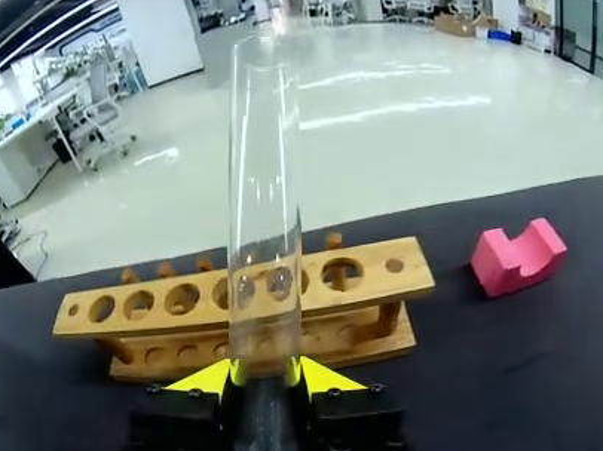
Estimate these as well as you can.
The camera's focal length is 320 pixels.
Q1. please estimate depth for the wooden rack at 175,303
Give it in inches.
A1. roughly 6.6 inches

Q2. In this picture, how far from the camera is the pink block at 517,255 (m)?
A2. roughly 0.208 meters

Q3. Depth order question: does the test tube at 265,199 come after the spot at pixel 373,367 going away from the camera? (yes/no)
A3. no

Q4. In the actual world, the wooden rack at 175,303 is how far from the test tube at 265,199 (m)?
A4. roughly 0.109 meters

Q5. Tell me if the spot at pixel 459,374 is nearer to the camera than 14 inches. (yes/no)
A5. yes

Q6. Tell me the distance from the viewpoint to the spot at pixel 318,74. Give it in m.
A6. roughly 3.294 meters

